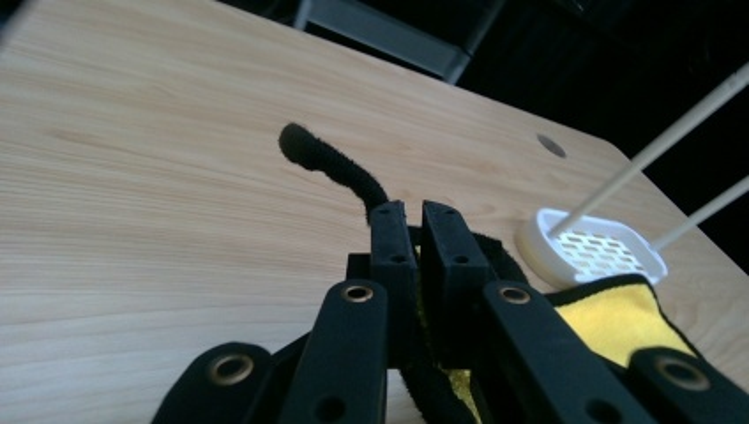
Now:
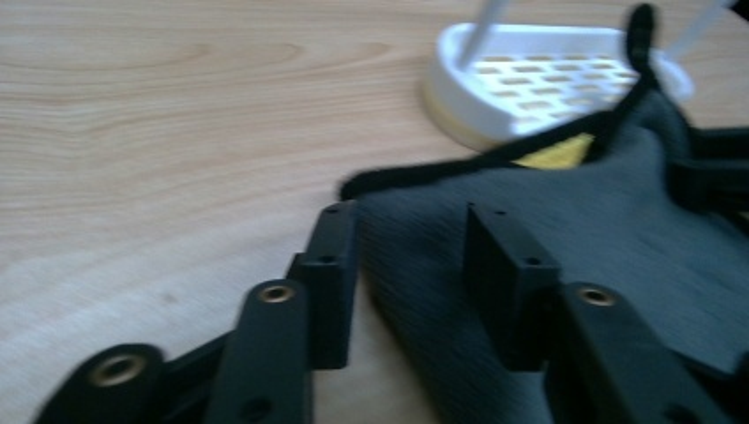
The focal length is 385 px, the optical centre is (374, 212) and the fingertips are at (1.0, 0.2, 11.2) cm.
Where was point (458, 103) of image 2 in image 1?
[546, 255]
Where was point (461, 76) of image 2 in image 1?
[550, 241]
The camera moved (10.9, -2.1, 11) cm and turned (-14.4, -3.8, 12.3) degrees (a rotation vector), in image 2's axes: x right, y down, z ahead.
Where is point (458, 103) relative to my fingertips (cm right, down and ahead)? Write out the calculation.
Match in image 1: (546, 255)
Lens distortion: small
Without the rotation = (546, 255) rotated by (14.4, 3.8, -12.3) degrees = (575, 116)
Disparity in x = 575 − 458 = 117 px
Pixels from centre = 575 − 374 = 201 px
Depth = (focal length × move right − pixels from centre × move ahead) / disparity = (385 × 10.9 − 201 × 11) / 117 = (4196.5 − 2211) / 117 = 1985.5 / 117 = 17.0 cm
Right of the camera = (x − centre x) × depth / focal length = (458 − 374) × 17.0 / 385 = 3.7 cm
Down from the camera = (y − centre y) × depth / focal length = (103 − 212) × 17.0 / 385 = -4.8 cm
Offset = (right, down, depth) − fingertips = (3.7, -4.8, 17.0) − (1.0, 0.2, 11.2) = (2.7, -5.0, 5.8) cm
Between the fingers? no
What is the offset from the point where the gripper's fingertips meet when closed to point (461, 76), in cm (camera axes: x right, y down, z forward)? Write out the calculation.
Match in image 1: (550, 241)
Lens distortion: small
Without the rotation = (550, 241) rotated by (14.4, 3.8, -12.3) degrees = (578, 100)
Disparity in x = 578 − 461 = 117 px
Pixels from centre = 578 − 374 = 204 px
Depth = (focal length × move right − pixels from centre × move ahead) / disparity = (385 × 10.9 − 204 × 11) / 117 = (4196.5 − 2244) / 117 = 1952.5 / 117 = 16.7 cm
Right of the camera = (x − centre x) × depth / focal length = (461 − 374) × 16.7 / 385 = 3.8 cm
Down from the camera = (y − centre y) × depth / focal length = (76 − 212) × 16.7 / 385 = -5.9 cm
Offset = (right, down, depth) − fingertips = (3.8, -5.9, 16.7) − (1.0, 0.2, 11.2) = (2.8, -6.1, 5.5) cm
Between the fingers? no
